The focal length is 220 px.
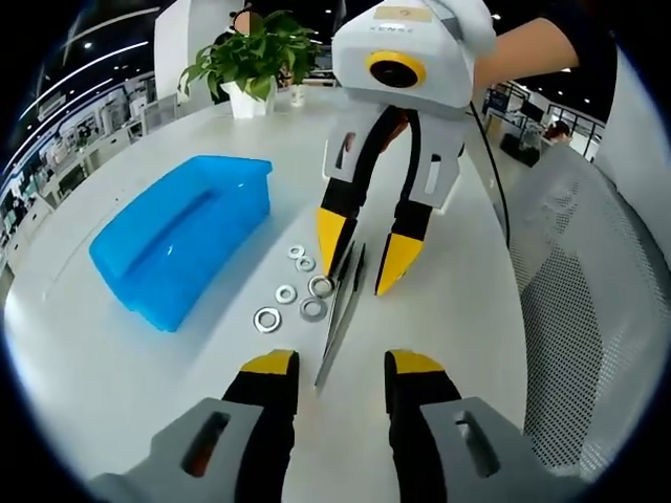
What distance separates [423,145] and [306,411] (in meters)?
0.17

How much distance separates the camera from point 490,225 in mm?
232

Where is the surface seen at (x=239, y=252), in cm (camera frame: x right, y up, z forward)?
(-8.7, 0.0, 17.7)

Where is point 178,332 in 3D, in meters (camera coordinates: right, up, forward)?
(-0.116, -0.058, 0.120)

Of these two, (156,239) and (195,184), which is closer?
(156,239)

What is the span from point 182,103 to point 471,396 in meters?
3.31

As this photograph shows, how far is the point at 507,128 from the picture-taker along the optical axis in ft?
10.52

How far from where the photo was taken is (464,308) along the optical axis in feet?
0.50

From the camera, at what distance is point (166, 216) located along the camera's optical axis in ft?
0.61

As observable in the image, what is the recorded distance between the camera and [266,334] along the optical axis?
131 millimetres

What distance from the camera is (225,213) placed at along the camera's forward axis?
15.1cm

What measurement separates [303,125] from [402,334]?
0.49m

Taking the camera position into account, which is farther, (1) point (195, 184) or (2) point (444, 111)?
(1) point (195, 184)

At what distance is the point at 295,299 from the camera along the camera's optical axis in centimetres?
15.1

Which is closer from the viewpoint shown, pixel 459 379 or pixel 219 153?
pixel 459 379

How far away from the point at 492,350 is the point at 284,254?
0.604 feet

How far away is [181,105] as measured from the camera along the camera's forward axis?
70.19 inches
